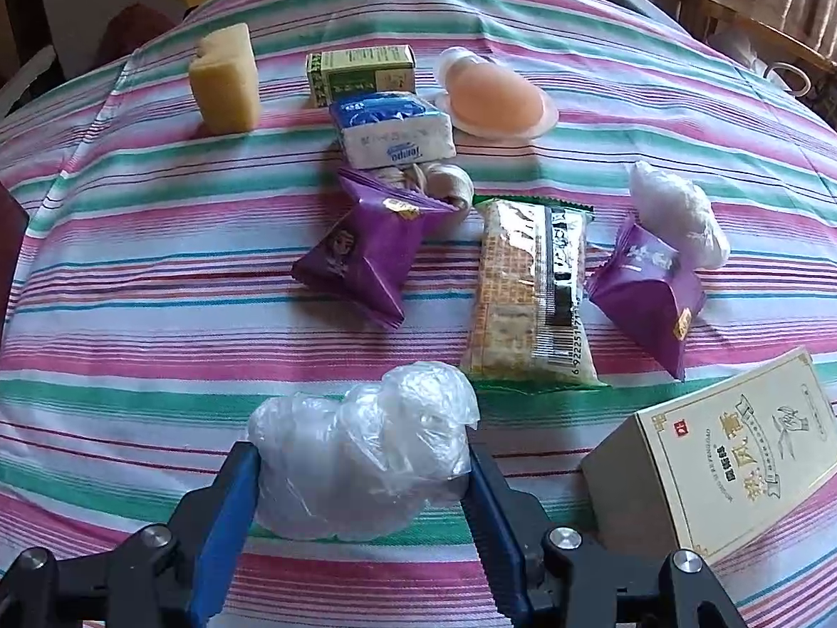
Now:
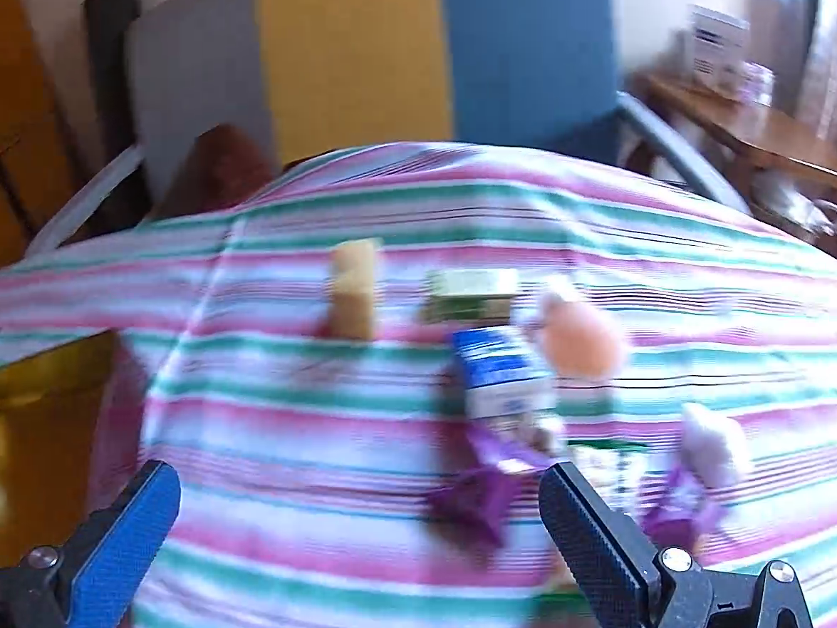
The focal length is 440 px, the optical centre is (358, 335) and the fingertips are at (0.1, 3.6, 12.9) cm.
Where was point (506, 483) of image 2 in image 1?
[387, 224]
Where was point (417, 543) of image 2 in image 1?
[285, 327]
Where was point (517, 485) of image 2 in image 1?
[407, 234]
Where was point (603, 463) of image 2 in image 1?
[528, 217]
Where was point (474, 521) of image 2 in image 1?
[354, 288]
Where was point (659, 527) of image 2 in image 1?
[619, 291]
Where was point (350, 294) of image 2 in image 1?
[210, 70]
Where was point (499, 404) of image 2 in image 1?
[383, 150]
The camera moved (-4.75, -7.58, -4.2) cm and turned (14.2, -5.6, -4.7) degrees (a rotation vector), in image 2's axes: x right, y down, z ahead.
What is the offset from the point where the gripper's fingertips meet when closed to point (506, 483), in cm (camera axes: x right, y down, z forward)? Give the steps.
Match in image 1: (387, 224)
Lens distortion: too large to triangulate
Estimated depth ≈ 21.2 cm
Right of the camera ≈ 7.8 cm
Down from the camera ≈ 7.8 cm
From the fingertips = (right, down, depth) - fingertips = (7.8, 7.8, 21.2) - (0.1, 3.6, 12.9) = (7.7, 4.2, 8.3) cm
Would closing now pinch that exact spot? no
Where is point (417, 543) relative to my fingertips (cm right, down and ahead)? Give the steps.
Match in image 1: (285, 327)
Lens distortion: too large to triangulate
Estimated depth ≈ 22.7 cm
Right of the camera ≈ 3.3 cm
Down from the camera ≈ 11.7 cm
From the fingertips = (right, down, depth) - fingertips = (3.3, 11.7, 22.7) - (0.1, 3.6, 12.9) = (3.2, 8.1, 9.8) cm
Would closing now pinch that exact spot? no
